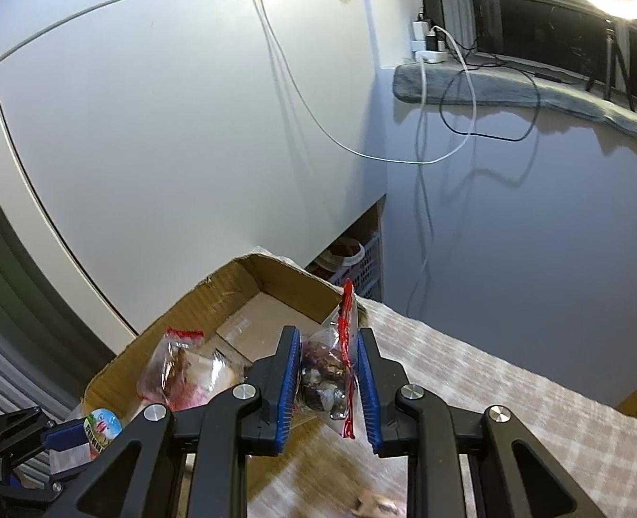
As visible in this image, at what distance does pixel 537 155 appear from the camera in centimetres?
41.0

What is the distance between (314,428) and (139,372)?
18.9cm

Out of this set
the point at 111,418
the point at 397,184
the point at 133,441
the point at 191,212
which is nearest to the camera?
the point at 133,441

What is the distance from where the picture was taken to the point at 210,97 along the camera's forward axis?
30.9cm

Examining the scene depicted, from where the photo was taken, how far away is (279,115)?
40.1 centimetres

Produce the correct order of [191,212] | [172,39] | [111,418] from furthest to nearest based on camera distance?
[191,212] → [172,39] → [111,418]

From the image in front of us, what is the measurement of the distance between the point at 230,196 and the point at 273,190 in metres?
0.081

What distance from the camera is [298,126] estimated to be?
0.437 m

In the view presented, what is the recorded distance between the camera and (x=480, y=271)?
655mm

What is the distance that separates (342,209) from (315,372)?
0.525 meters

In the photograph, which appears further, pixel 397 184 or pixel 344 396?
pixel 397 184

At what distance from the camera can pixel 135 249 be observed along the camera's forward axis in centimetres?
30.4

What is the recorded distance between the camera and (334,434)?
216 mm

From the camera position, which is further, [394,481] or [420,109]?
[420,109]

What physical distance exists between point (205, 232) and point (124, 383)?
0.223m

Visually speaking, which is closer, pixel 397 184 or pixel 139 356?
pixel 139 356

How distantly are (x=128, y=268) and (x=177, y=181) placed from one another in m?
0.122

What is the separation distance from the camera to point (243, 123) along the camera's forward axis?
36.1 cm

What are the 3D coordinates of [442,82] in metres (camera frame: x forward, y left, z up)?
(0.448, -0.234, 0.337)

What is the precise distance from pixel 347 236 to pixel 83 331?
2.169ft

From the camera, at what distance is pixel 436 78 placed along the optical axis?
1.485 ft

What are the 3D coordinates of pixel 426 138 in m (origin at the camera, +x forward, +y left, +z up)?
(0.558, -0.230, 0.258)

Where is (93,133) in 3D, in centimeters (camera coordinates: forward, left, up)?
(21.7, 23.4, 13.1)
